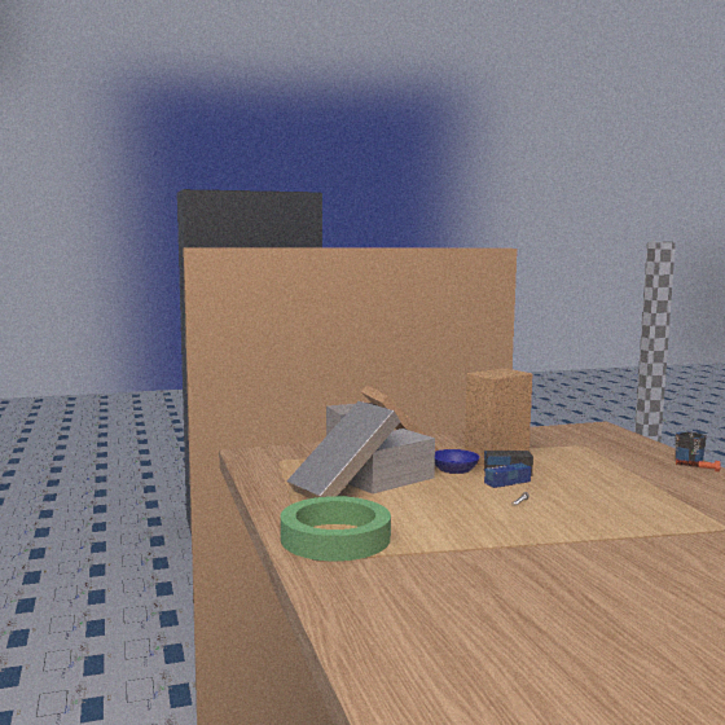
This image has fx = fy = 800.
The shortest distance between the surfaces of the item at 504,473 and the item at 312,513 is 18.1 cm.
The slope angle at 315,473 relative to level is 38°.
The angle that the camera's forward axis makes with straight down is 80°.
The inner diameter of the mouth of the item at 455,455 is 5.8 cm.
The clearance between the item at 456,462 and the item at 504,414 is 0.8 cm.
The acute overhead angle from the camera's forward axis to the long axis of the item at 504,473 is 63°.
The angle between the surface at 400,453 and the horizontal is 89°.
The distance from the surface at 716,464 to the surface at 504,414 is 26.9 cm.
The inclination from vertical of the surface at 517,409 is 0°.
